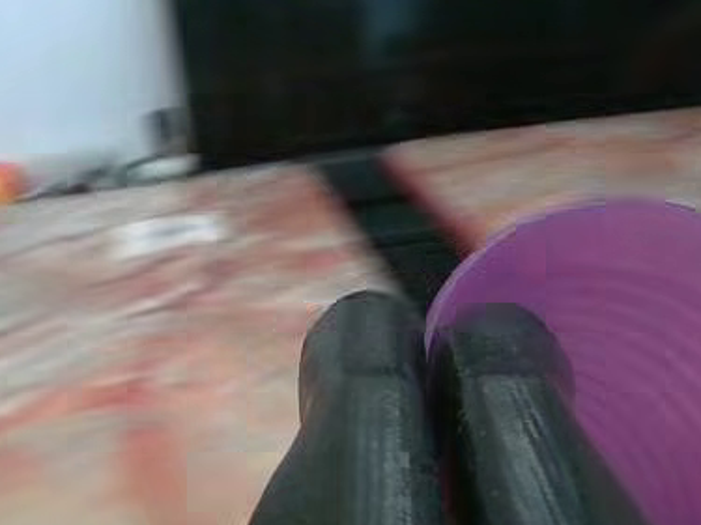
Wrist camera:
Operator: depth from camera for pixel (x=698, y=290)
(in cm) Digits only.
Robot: 12.1
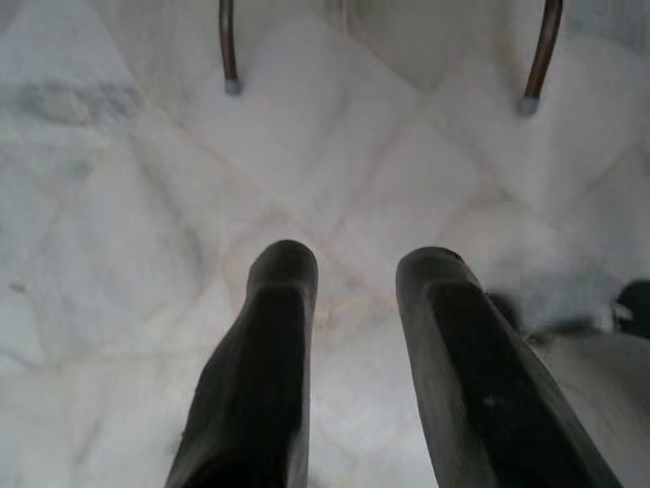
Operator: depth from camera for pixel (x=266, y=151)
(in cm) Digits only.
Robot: 68.5
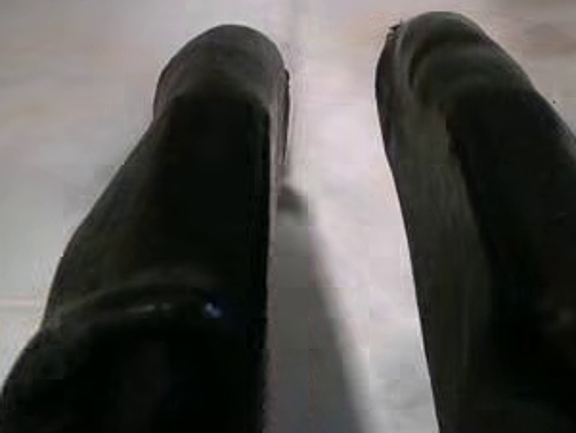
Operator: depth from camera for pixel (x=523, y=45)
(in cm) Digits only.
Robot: 65.8
